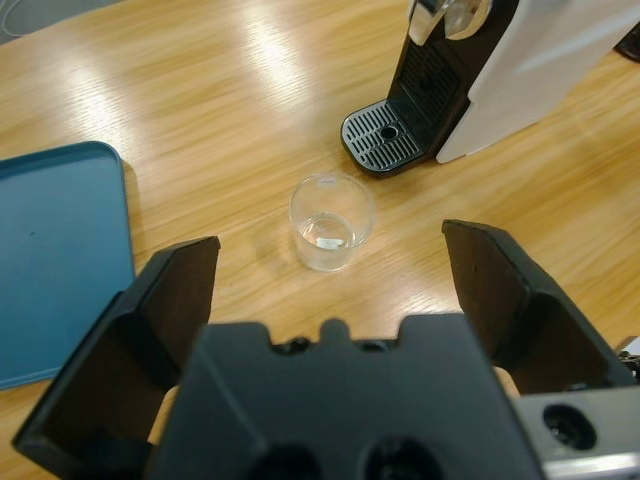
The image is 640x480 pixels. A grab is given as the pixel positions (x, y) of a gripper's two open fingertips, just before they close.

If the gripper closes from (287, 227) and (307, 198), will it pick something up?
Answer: No

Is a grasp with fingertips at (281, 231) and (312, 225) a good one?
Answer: Yes

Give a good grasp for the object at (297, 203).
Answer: [[281, 217], [364, 253]]

